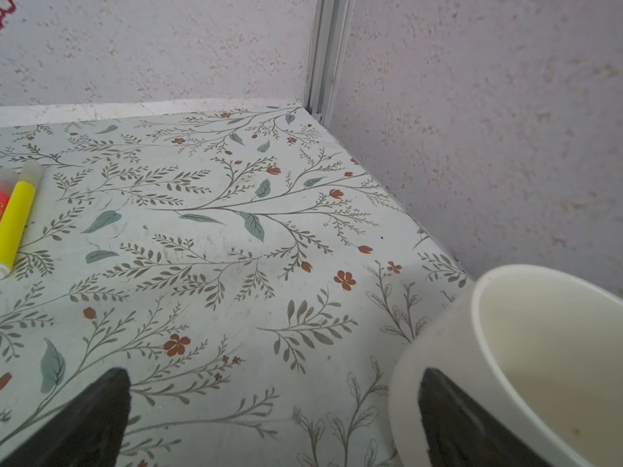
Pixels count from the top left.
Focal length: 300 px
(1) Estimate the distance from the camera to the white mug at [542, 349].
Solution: 6.4 in
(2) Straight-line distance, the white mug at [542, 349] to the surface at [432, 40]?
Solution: 11.4 in
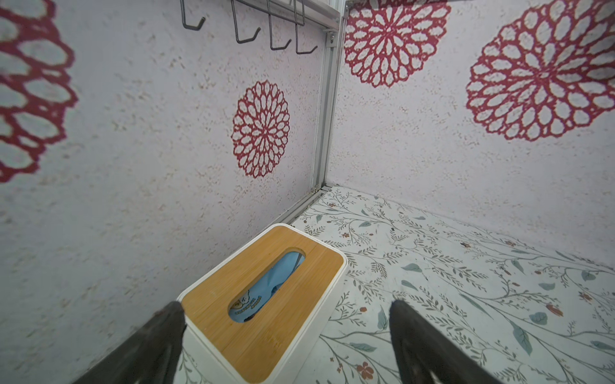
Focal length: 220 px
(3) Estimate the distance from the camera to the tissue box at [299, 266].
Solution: 10.6 in
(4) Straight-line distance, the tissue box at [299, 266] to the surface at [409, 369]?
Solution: 7.6 in
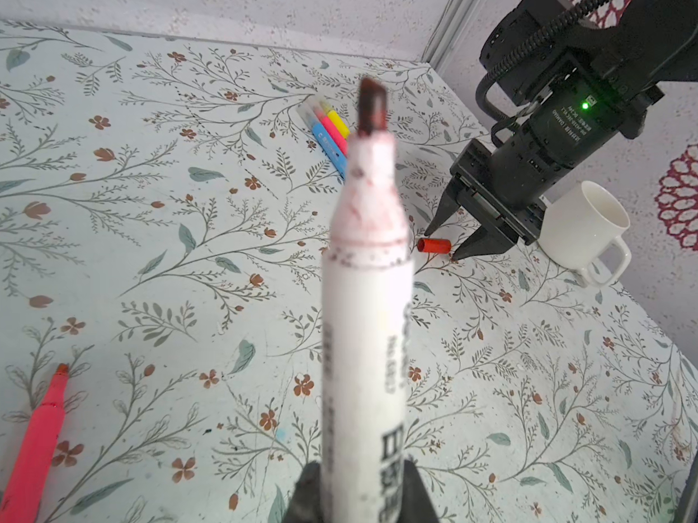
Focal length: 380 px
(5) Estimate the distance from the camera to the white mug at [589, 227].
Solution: 18.9 in
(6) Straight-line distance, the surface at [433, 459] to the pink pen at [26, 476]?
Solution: 10.2 in
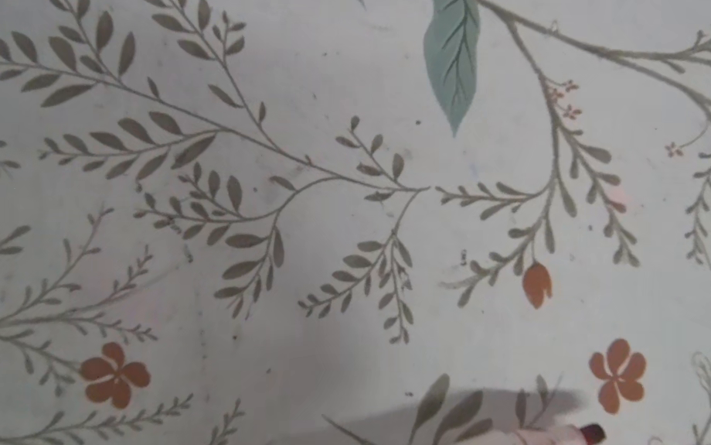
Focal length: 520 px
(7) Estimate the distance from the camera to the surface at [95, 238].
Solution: 4.7 in
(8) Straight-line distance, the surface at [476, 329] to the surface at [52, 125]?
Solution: 4.5 in
